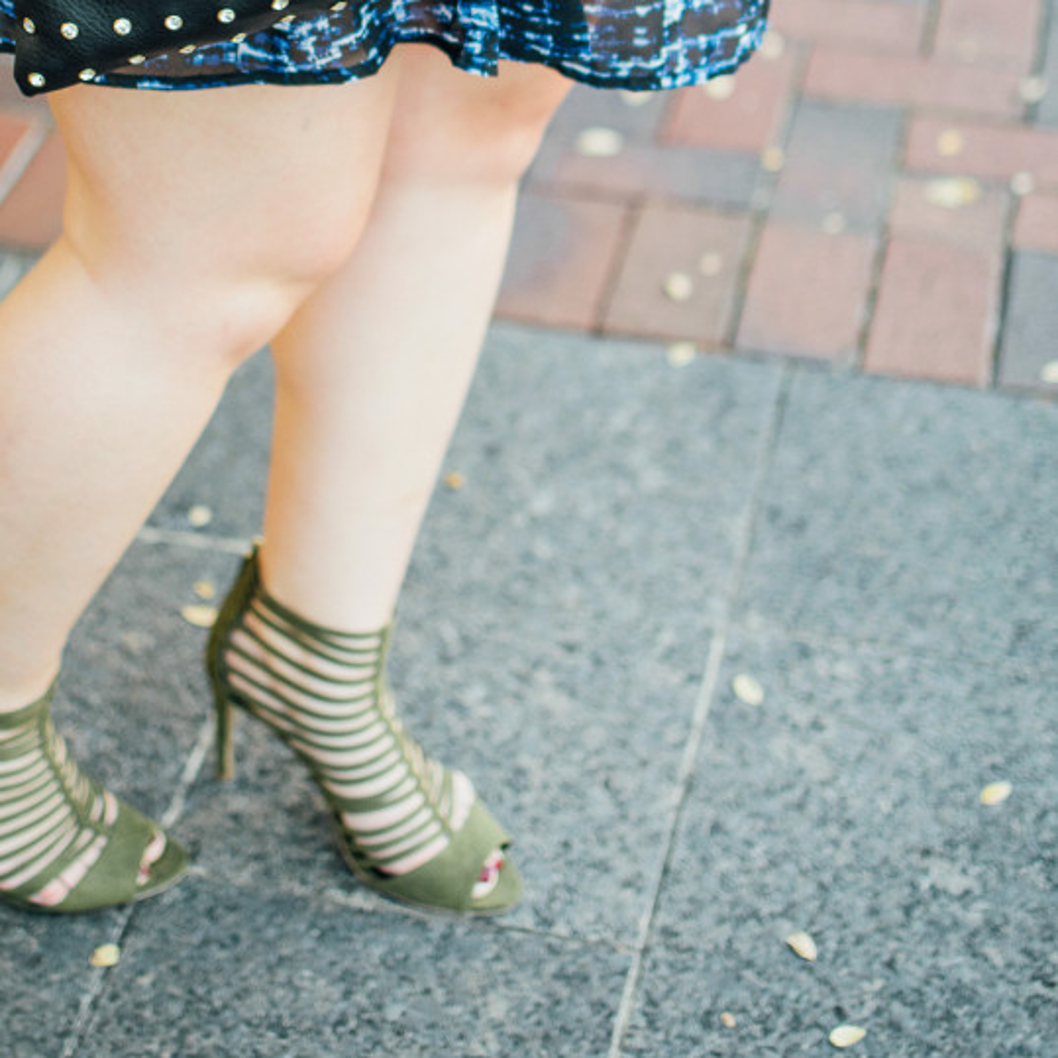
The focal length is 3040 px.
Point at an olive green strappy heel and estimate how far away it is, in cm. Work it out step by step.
Location: (368, 740)
Opposite edges: (226, 599), (495, 913)
Apparent size = √((495 - 226)² + (913 - 599)²) = 413 px
Real size ≈ 22.6 cm
Depth = focal length · real size / apparent size = 3040 · 22.6 / 413 = 166.4 cm
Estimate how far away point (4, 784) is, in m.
1.613
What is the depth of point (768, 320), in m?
2.102
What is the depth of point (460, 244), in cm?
158.0
